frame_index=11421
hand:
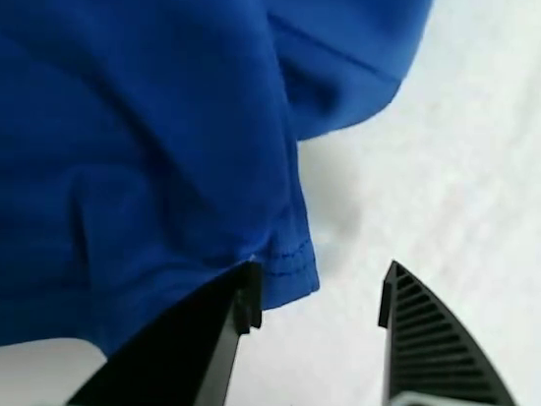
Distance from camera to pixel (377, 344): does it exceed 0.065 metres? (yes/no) yes
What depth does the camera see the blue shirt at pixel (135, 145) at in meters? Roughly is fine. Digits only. 0.11
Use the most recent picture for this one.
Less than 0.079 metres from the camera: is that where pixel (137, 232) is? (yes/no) no
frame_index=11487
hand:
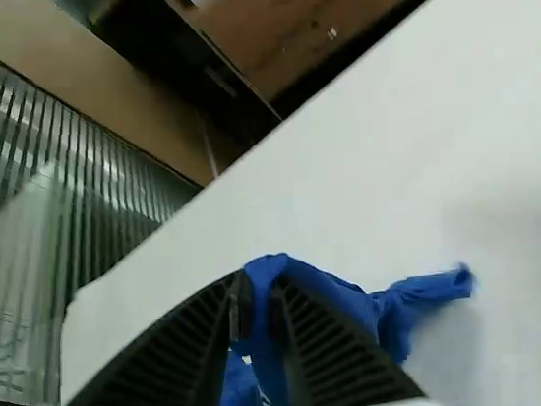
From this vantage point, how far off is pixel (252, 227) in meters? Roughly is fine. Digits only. 0.53
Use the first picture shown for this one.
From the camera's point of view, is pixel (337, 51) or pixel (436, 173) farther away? pixel (436, 173)
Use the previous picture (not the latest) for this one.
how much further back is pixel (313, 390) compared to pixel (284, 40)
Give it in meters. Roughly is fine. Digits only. 0.06
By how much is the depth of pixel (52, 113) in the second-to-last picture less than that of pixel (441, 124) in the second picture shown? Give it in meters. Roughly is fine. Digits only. 0.32
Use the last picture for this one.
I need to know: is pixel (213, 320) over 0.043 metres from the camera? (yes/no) yes
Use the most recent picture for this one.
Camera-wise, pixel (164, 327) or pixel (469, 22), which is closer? pixel (164, 327)
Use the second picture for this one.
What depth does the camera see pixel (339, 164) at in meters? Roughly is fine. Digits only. 0.49
